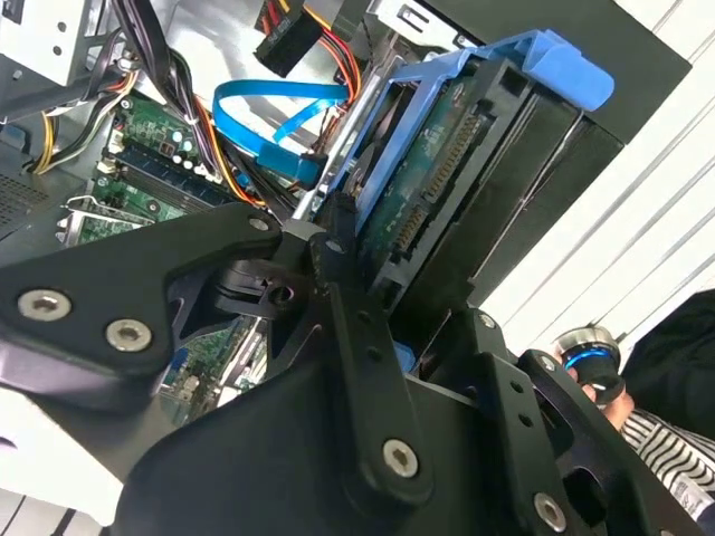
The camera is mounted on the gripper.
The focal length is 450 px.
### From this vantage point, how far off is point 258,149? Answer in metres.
0.171 metres.

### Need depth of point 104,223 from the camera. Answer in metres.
0.385 metres.

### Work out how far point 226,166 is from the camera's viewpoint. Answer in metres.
0.305 metres.

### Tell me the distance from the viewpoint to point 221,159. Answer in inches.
11.8 inches.

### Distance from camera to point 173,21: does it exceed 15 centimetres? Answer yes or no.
Yes.

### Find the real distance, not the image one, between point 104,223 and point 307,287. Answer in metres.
0.348 metres.

